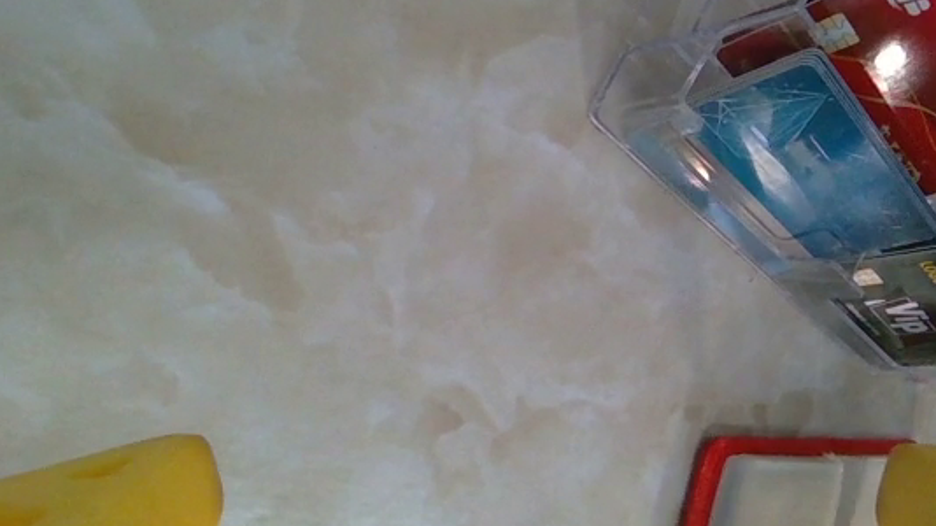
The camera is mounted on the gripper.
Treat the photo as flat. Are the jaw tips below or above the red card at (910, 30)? below
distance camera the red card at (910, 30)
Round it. approx. 16 centimeters
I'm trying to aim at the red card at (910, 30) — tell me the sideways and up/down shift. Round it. right by 8 centimeters; up by 4 centimeters
